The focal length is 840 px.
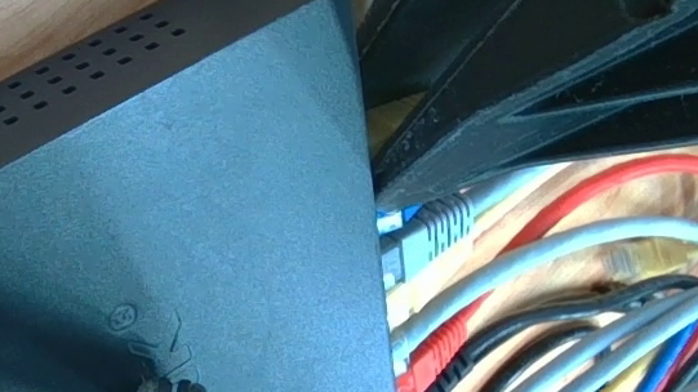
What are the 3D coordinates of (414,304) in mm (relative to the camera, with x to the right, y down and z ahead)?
(18, 31, 243)

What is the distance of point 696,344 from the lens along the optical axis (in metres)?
0.38

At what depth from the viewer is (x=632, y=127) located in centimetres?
16.0

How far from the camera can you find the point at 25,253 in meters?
0.12

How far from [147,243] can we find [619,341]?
0.22 meters

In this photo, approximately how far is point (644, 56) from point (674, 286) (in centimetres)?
21.3

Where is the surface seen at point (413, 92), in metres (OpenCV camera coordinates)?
(0.011, -0.019, 0.164)

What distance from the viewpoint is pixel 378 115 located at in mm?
166

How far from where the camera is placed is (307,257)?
156mm

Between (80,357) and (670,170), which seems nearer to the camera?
(80,357)

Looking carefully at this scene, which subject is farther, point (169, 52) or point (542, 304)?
point (542, 304)

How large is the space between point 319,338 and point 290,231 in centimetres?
2.8

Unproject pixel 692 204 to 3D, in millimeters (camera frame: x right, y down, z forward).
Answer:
(122, 5, 338)

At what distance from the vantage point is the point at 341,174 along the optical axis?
0.15m

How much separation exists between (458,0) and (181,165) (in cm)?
5.5

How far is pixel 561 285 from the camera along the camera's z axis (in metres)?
0.31

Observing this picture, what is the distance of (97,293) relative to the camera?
0.13 metres

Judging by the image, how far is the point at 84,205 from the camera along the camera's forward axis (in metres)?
0.12

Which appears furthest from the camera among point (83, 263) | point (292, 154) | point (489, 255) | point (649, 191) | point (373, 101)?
point (649, 191)

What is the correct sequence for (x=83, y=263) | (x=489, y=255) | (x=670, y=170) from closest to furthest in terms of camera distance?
(x=83, y=263)
(x=489, y=255)
(x=670, y=170)

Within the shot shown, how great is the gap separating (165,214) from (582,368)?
0.773 ft

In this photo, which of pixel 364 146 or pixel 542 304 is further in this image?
pixel 542 304

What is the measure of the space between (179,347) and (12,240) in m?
0.04
